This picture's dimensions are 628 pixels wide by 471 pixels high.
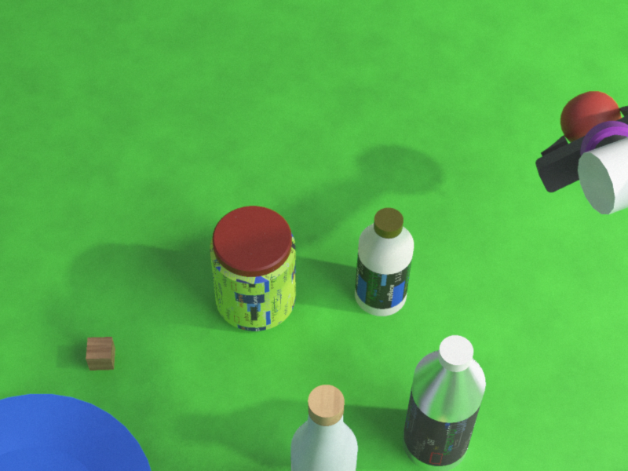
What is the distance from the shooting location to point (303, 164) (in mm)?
1393

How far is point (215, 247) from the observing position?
1176mm

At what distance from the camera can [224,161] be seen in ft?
4.576

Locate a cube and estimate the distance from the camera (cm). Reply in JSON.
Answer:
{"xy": [100, 353], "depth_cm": 121.4}

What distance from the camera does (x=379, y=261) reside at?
1190 millimetres

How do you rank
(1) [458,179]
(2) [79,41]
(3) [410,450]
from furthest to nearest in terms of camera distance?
(2) [79,41], (1) [458,179], (3) [410,450]

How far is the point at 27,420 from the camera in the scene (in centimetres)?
118.6

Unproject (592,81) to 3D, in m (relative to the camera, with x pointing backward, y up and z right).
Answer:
(-1.475, 0.197, 0.356)

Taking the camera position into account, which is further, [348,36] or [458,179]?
[348,36]

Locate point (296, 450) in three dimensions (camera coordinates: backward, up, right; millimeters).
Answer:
(-1022, -190, -16)

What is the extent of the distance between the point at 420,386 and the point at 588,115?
343mm

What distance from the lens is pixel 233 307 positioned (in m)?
1.223

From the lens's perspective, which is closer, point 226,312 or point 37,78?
point 226,312

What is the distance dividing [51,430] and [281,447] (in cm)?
23.6

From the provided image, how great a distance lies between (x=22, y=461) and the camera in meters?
1.168

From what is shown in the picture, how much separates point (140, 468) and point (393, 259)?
33.1cm

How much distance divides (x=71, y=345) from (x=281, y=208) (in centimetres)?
29.1

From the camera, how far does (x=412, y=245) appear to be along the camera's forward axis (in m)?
1.204
